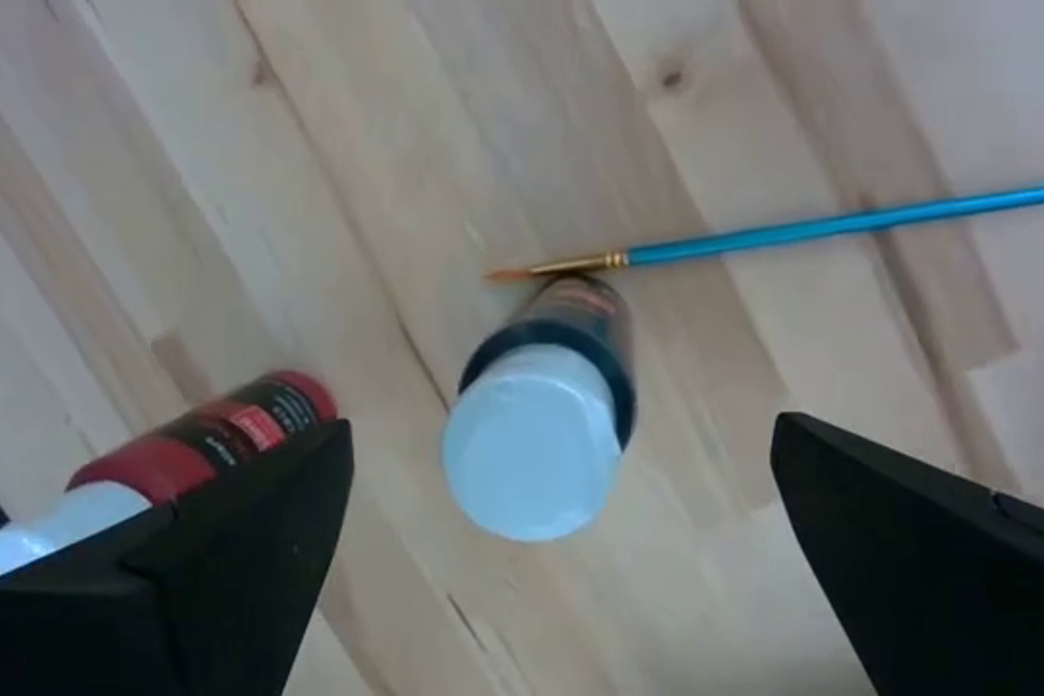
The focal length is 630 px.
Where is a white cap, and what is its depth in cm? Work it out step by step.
Location: (532, 445)
Edges: (531, 347), (531, 540)
Apparent span = 540 − 347 = 193 px
Physical span ≈ 3.0 cm
Depth = focal length × physical span / apparent span = 630 × 3.0 / 193 = 9.8 cm
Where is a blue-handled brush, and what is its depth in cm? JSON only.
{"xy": [774, 234], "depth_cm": 17.2}
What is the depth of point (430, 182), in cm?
18.5
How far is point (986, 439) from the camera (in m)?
0.176
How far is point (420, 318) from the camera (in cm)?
19.5
